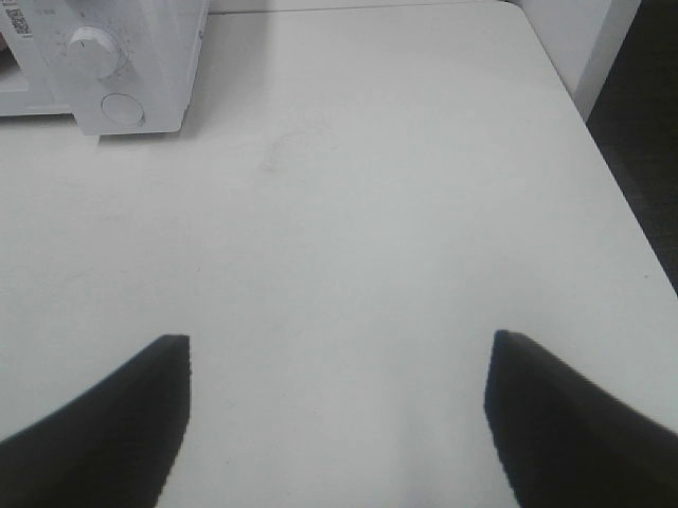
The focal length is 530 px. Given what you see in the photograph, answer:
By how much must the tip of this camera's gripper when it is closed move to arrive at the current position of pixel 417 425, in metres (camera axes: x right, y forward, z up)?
(0.050, 0.214, -0.090)

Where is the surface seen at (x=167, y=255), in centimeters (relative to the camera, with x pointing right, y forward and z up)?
(-13.8, 42.7, -1.8)

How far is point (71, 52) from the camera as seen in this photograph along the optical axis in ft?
1.36

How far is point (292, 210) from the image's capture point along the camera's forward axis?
458 mm

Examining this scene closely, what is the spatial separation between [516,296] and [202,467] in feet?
0.81

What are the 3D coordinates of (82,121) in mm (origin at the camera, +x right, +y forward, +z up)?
(-233, 486, 102)

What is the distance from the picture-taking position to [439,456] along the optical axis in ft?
1.06

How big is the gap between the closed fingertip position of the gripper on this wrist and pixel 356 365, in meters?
0.25

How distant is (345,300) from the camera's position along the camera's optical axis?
1.302 ft

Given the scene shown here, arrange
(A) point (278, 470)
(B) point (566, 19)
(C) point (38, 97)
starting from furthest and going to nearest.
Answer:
(B) point (566, 19) > (C) point (38, 97) > (A) point (278, 470)

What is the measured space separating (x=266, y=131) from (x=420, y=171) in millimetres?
158

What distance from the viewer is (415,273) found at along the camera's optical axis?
1.351 feet

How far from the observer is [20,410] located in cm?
34.5

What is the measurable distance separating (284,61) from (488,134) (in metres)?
0.25

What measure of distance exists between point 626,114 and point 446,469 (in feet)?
5.38

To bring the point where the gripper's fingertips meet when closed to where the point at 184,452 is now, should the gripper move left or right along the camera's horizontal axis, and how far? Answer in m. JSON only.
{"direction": "left", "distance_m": 0.095}

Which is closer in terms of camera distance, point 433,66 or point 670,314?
point 670,314

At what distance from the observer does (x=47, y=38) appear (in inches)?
16.61

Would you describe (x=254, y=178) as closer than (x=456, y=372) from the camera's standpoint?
No

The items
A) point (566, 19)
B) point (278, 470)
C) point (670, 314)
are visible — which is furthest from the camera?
point (566, 19)

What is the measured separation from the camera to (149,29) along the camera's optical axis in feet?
1.38

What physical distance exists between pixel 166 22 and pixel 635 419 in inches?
18.88

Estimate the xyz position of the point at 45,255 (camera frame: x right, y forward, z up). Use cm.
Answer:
(-23.6, 42.9, -1.8)

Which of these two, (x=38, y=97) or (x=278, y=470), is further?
(x=38, y=97)

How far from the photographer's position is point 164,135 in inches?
20.66

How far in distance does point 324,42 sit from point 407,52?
9.8 centimetres

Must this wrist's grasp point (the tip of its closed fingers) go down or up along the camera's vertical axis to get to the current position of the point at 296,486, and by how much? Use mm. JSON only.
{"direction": "down", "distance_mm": 117}
